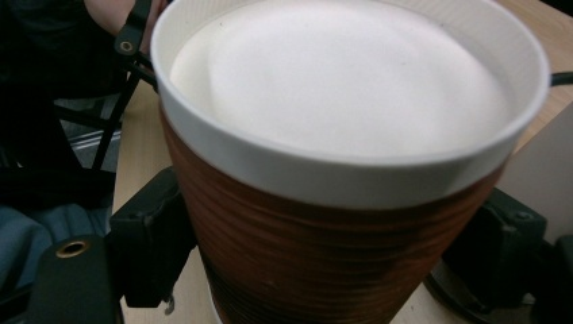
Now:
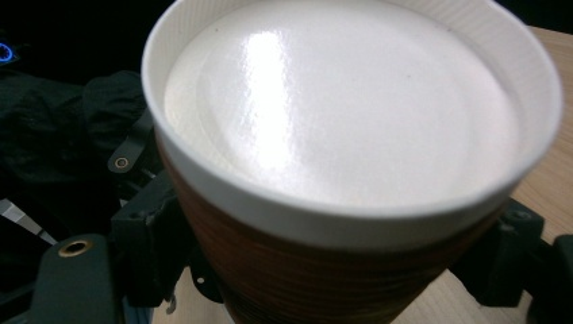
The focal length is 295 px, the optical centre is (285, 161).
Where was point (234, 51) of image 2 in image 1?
moved
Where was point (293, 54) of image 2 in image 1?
moved
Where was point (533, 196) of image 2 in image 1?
hidden
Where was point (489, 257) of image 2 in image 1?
on the gripper
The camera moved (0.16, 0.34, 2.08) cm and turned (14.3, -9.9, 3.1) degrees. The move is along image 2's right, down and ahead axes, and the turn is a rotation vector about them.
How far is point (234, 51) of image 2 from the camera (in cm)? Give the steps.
In image 1: it moved, so can't triangulate
Depth by eye ≈ 6.5 cm
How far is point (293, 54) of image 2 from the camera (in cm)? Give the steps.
In image 1: it moved, so can't triangulate
Depth by eye ≈ 6.5 cm
